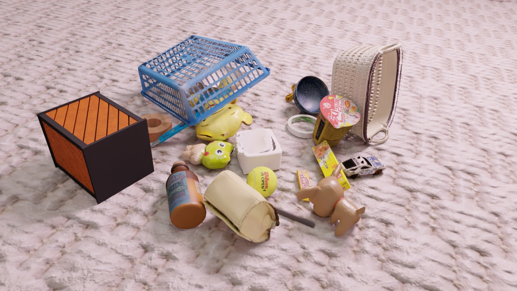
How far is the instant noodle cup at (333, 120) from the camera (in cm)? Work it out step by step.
Edges: (333, 94), (333, 146)
True size ≈ 12.7 cm
Apparent size = 146 - 94 = 52 px
Focal length ≈ 370 px
Distance from the camera = focal length · true size / apparent size = 370 · 12.7 / 52 = 90.4 cm
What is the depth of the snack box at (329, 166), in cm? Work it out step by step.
Edges: (321, 143), (344, 191)
True size ≈ 12.2 cm
Apparent size = √((344 - 321)² + (191 - 143)²) = 53 px
Distance from the camera = focal length · true size / apparent size = 370 · 12.2 / 53 = 85.2 cm
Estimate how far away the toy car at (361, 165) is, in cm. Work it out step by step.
Edges: (342, 171), (384, 164)
True size ≈ 9.8 cm
Apparent size = √((384 - 342)² + (171 - 164)²) = 43 px
Distance from the camera = focal length · true size / apparent size = 370 · 9.8 / 43 = 84.3 cm
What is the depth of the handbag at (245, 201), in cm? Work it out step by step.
Edges: (209, 184), (269, 237)
True size ≈ 15.0 cm
Apparent size = √((269 - 209)² + (237 - 184)²) = 80 px
Distance from the camera = focal length · true size / apparent size = 370 · 15.0 / 80 = 69.4 cm
